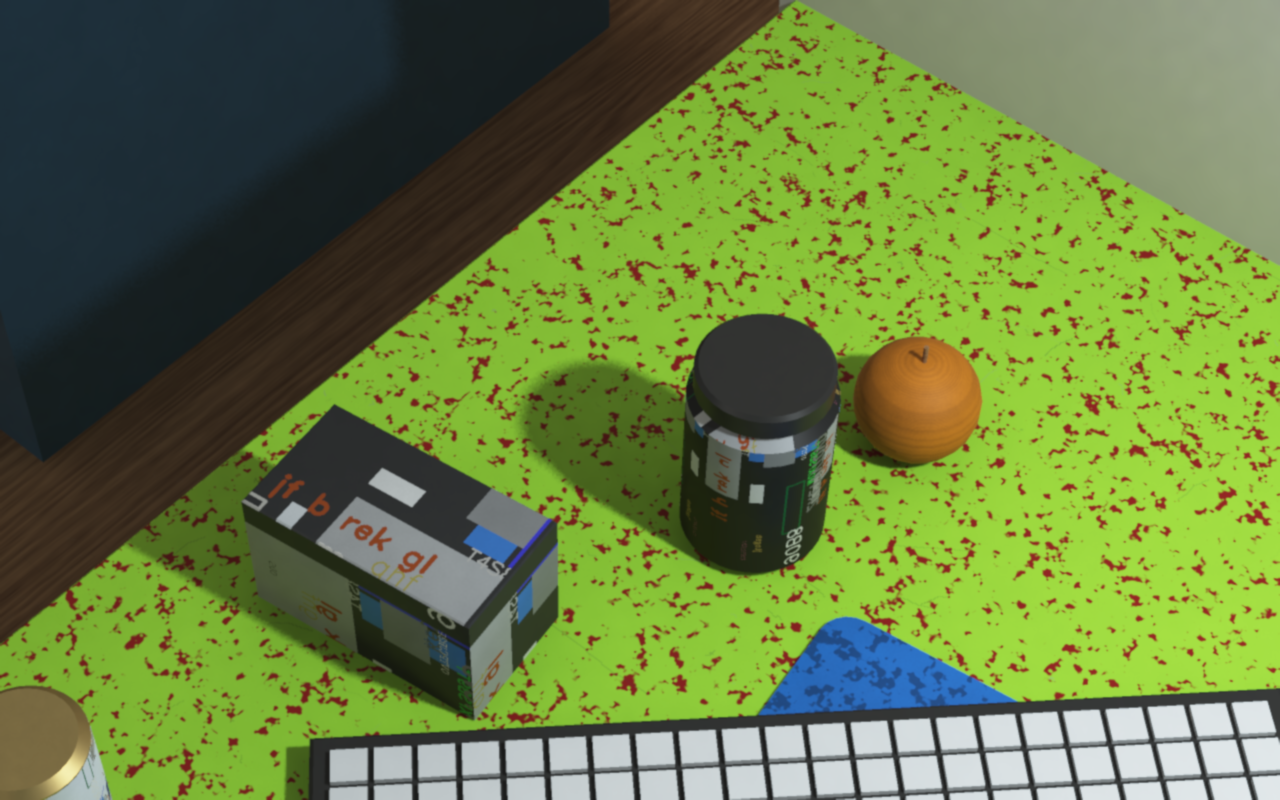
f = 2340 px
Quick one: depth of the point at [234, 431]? 207.9 cm or so.
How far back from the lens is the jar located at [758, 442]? I'd estimate 103.0 cm.
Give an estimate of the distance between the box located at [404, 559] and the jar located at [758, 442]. It comes to 16.3 cm.
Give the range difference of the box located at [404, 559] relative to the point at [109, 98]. Roughly -84.9 cm.
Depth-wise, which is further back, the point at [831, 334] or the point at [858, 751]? My answer is the point at [831, 334].
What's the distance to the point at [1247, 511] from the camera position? Somewhere near 113.7 cm.
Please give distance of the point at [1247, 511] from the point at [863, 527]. Looks like 18.8 cm.
